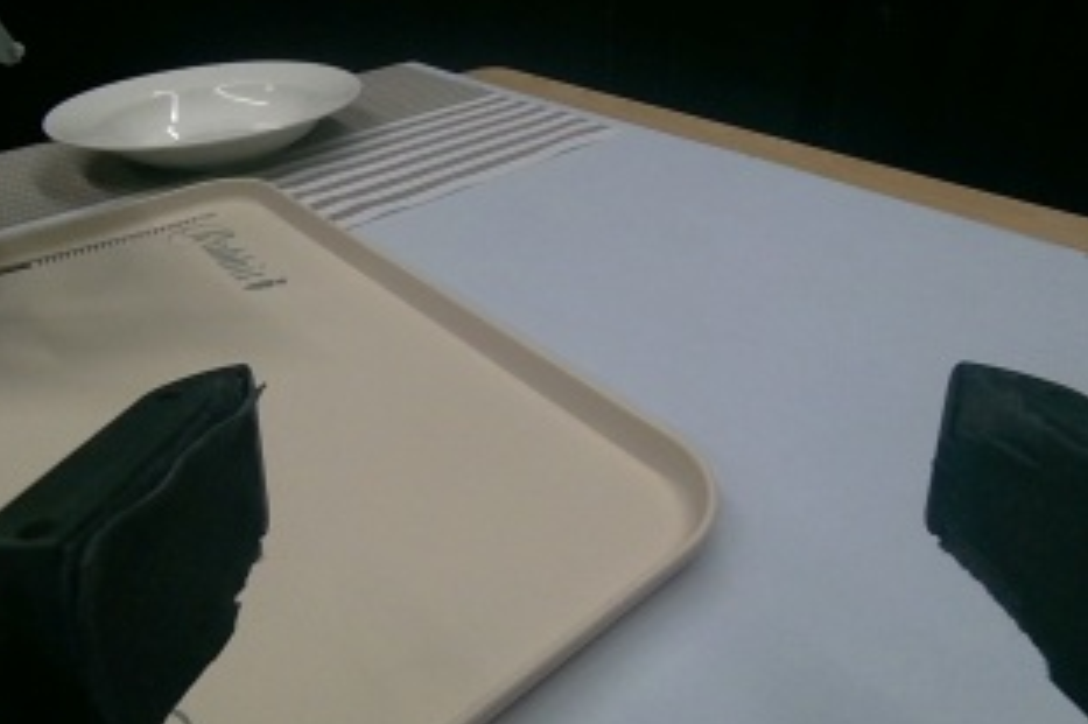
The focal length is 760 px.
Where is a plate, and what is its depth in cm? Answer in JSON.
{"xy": [208, 99], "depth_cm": 59.1}
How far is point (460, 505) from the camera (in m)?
0.247
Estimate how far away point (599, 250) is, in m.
0.402
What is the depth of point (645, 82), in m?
1.522
